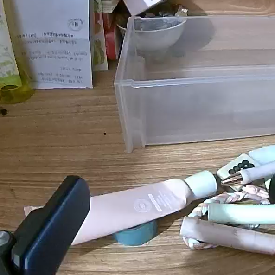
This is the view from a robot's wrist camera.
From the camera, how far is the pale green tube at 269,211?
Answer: 0.189 metres
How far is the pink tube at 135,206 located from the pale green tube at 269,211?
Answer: 0.097 metres
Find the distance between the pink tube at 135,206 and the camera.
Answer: 0.202 metres
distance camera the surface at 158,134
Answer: 0.268 metres
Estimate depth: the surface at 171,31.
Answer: 0.351 metres
